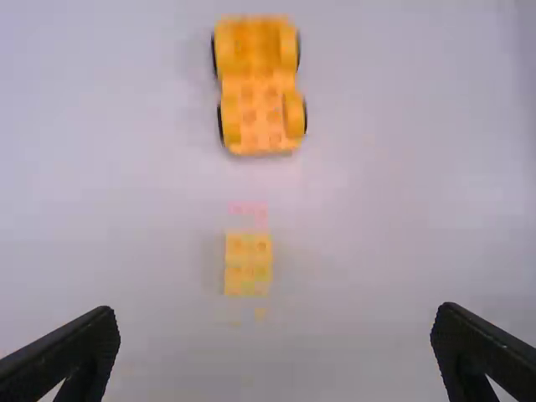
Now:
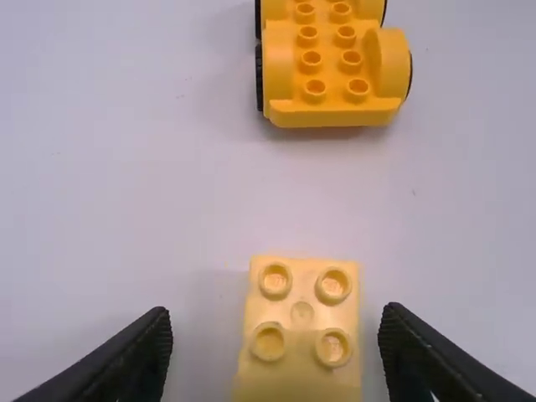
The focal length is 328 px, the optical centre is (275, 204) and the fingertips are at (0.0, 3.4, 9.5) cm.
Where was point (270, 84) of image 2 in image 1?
[227, 135]
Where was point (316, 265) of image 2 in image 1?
[254, 241]
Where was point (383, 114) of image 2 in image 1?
[290, 149]
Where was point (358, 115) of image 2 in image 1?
[277, 148]
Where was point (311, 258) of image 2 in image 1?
[252, 237]
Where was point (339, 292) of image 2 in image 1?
[263, 250]
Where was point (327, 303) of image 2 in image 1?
[258, 255]
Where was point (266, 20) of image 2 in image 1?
[221, 76]
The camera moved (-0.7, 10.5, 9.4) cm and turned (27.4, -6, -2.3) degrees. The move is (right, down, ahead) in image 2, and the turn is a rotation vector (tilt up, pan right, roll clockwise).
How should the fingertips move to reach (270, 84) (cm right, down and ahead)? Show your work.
In image 1: (227, 135)
Lens distortion: small
Without the rotation = (227, 135) rotated by (-27.4, 6, 2.3) degrees = (261, 294)
Parallax in y = 294 - 84 = 210 px
Pixels from centre = 294 - 204 = 90 px
Depth = (focal length * move down - pixels from centre * move ahead) / parallax = (328 * 10.5 - 90 * 9.4) / 210 = (3444 - 846) / 210 = 2598 / 210 = 12.4 cm
Right of the camera = (x - centre x) * depth / focal length = (270 - 275) * 12.4 / 328 = -0.2 cm
Down from the camera = (y - centre y) * depth / focal length = (84 - 204) * 12.4 / 328 = -4.5 cm
Offset = (right, down, depth) - fingertips = (-0.2, -4.5, 12.4) - (0.0, 3.4, 9.5) = (-0.2, -7.9, 2.9) cm
Between the fingers? no
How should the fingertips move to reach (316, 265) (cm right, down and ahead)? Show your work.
In image 1: (254, 241)
Lens distortion: small
Without the rotation = (254, 241) rotated by (-27.4, 6, 2.3) degrees = (283, 423)
Parallax in y = 423 - 265 = 158 px
Pixels from centre = 423 - 204 = 219 px
Depth = (focal length * move down - pixels from centre * move ahead) / parallax = (328 * 10.5 - 219 * 9.4) / 158 = (3444 - 2058.6) / 158 = 1385.4 / 158 = 8.8 cm
Right of the camera = (x - centre x) * depth / focal length = (316 - 275) * 8.8 / 328 = 1.1 cm
Down from the camera = (y - centre y) * depth / focal length = (265 - 204) * 8.8 / 328 = 1.6 cm
Offset = (right, down, depth) - fingertips = (1.1, 1.6, 8.8) - (0.0, 3.4, 9.5) = (1.1, -1.8, -0.7) cm
Between the fingers? no
